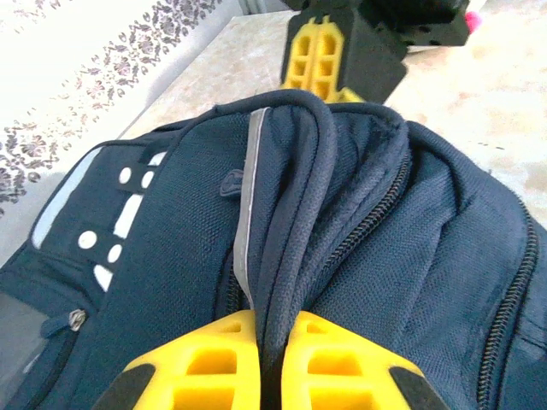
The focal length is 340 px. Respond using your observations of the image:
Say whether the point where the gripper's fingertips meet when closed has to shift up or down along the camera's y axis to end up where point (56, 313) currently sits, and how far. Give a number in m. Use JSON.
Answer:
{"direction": "down", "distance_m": 0.043}

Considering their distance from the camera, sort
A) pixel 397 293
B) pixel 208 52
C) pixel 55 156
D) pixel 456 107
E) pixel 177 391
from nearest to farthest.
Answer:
1. pixel 177 391
2. pixel 397 293
3. pixel 456 107
4. pixel 55 156
5. pixel 208 52

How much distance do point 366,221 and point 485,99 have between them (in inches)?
12.85

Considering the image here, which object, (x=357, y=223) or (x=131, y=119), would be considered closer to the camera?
(x=357, y=223)

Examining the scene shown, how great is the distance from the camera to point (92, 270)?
9.88 inches

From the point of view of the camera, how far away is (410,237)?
9.5cm

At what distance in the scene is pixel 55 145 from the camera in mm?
448

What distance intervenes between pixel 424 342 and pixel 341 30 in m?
0.149

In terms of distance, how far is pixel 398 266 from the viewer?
93mm

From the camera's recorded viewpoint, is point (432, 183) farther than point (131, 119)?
No

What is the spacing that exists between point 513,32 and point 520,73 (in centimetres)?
8.1

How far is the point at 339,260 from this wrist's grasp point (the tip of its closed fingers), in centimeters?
2.8

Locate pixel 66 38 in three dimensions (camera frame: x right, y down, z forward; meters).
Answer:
(-0.266, -0.224, 0.438)

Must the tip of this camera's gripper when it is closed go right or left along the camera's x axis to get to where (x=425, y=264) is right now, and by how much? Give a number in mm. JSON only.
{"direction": "right", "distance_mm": 43}

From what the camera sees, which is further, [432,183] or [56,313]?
[56,313]

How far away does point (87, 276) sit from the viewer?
9.84 inches

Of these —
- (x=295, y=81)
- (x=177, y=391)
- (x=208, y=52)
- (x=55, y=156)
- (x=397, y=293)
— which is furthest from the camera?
(x=208, y=52)

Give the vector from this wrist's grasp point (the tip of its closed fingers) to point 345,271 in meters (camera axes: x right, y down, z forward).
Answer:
(0.021, -0.017, 0.000)

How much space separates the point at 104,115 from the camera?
0.500 m

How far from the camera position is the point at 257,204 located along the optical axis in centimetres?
9.6

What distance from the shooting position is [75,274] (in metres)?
0.255

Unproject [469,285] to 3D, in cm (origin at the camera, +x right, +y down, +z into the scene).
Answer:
(6.1, 2.4, 10.1)

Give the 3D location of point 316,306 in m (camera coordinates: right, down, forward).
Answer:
(0.014, 0.027, 0.093)

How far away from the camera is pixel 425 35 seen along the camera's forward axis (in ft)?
0.613

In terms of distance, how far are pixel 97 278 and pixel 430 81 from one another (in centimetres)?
38.7

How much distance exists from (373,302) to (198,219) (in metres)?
0.066

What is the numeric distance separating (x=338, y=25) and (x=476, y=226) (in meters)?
0.124
